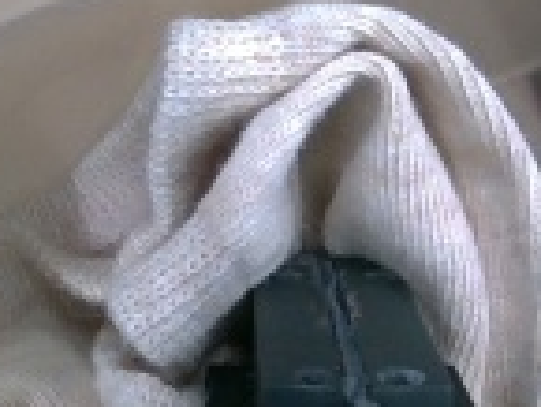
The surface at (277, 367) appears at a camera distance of 8.0 cm.
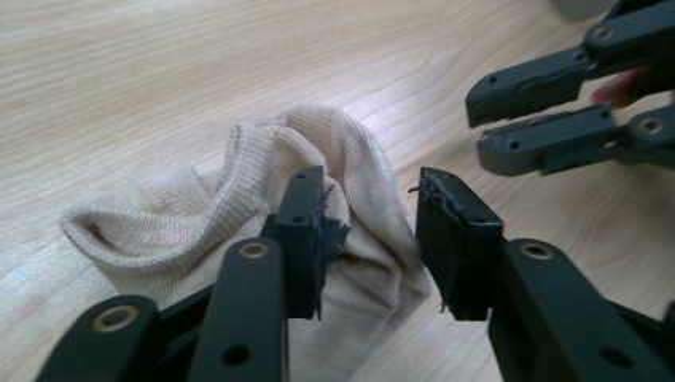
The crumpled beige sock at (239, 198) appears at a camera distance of 9.1 cm.
